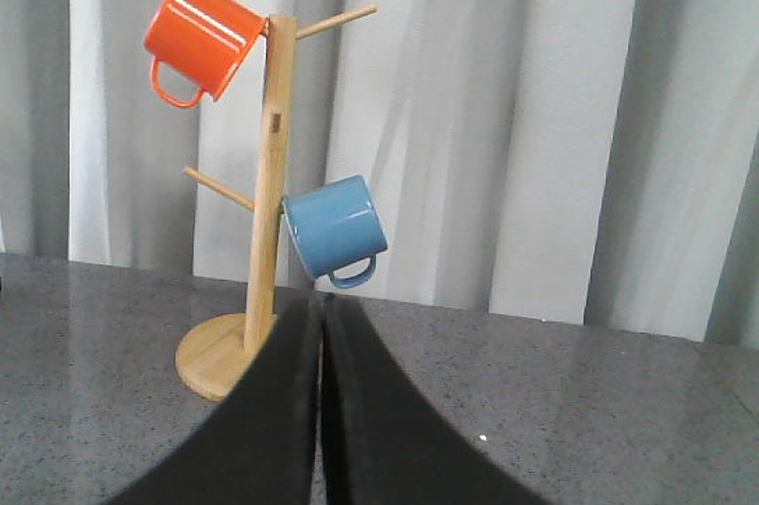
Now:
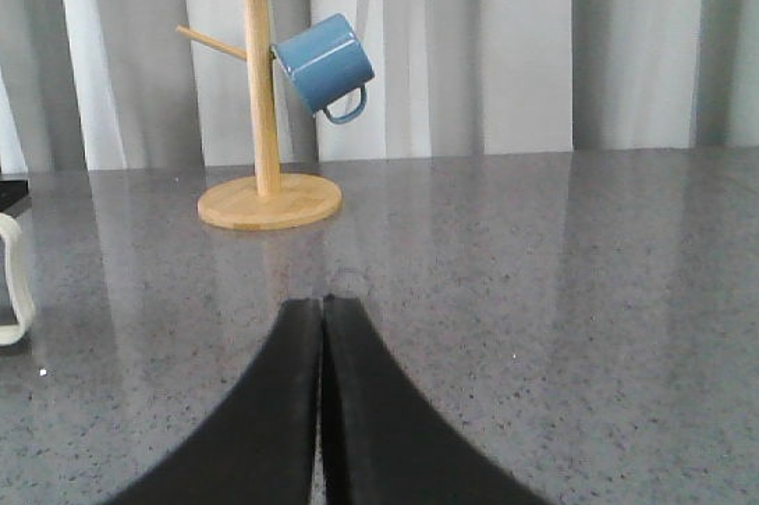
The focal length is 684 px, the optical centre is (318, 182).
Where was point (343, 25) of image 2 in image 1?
[360, 190]
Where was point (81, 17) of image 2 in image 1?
[86, 107]
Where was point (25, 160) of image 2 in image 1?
[4, 238]
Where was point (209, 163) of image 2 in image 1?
[198, 273]
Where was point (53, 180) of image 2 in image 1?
[29, 271]
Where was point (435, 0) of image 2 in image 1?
[461, 148]
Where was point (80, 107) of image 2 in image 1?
[70, 195]
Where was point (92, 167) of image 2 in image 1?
[74, 258]
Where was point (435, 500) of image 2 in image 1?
on the gripper
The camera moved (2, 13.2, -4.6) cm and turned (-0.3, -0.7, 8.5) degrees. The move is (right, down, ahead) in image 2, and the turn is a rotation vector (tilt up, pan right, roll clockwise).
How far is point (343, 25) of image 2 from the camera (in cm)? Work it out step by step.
Same point in image 1: (360, 190)
Lens distortion: small
Without the rotation = (360, 190) rotated by (0.3, 0.7, -8.5) degrees = (369, 180)
Disparity in y = 180 - 25 = 155 px
Pixels from centre = 180 - 182 = -2 px
Depth = (focal length * move down - pixels from centre * move ahead) / disparity = (684 * 13.2 - (-2) * (-4.6)) / 155 = (9028.8 - 9.2) / 155 = 9019.6 / 155 = 58.2 cm
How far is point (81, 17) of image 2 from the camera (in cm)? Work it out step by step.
Same point in image 1: (86, 107)
Lens distortion: small
Without the rotation = (86, 107) rotated by (0.3, 0.7, -8.5) degrees = (86, 138)
Disparity in y = 138 - 17 = 121 px
Pixels from centre = 138 - 182 = -44 px
Depth = (focal length * move down - pixels from centre * move ahead) / disparity = (684 * 13.2 - (-44) * (-4.6)) / 121 = (9028.8 - 202.4) / 121 = 8826.4 / 121 = 72.9 cm
